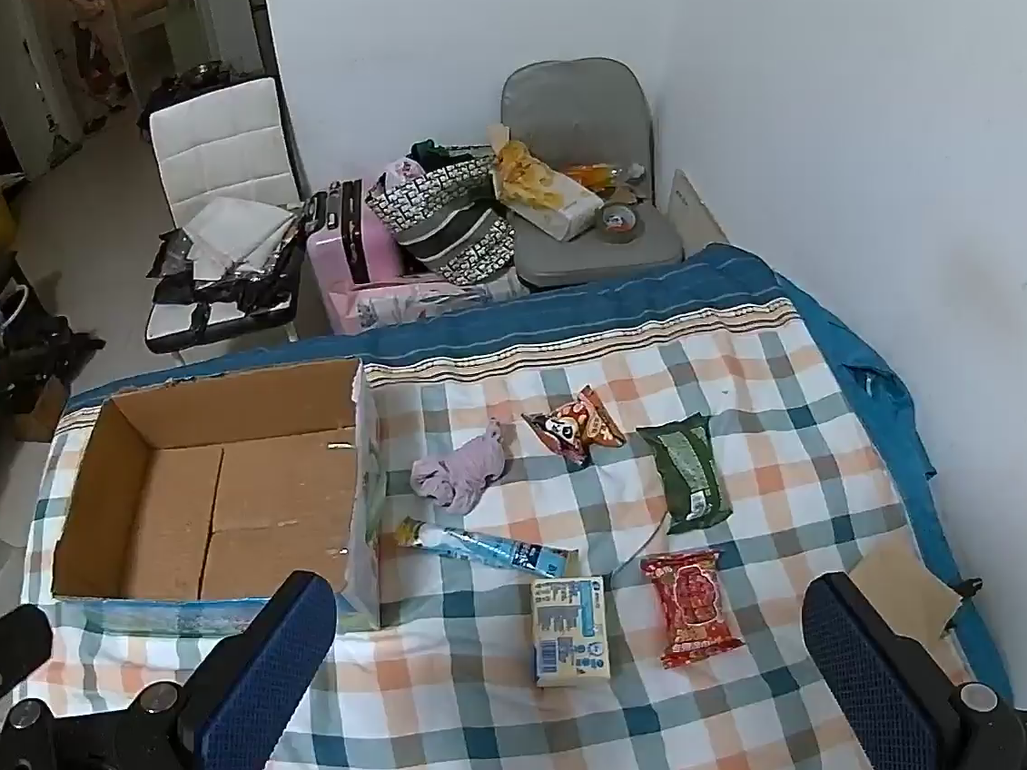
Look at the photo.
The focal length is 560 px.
**Question:** Locate a white chair and estimate the distance from the camera (centimetres). Answer not visible if you can't see it.
**Answer:** (x=222, y=152), 113.5 centimetres

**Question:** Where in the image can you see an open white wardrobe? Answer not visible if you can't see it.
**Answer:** not visible

**Question:** Where in the image can you see a red packet? Answer not visible if you can't see it.
**Answer:** (x=692, y=609)

**Question:** Find an orange snack bag. Give the pixel, then the depth in centimetres. Answer not visible if you can't see it.
**Answer:** (x=577, y=426), 56.4 centimetres

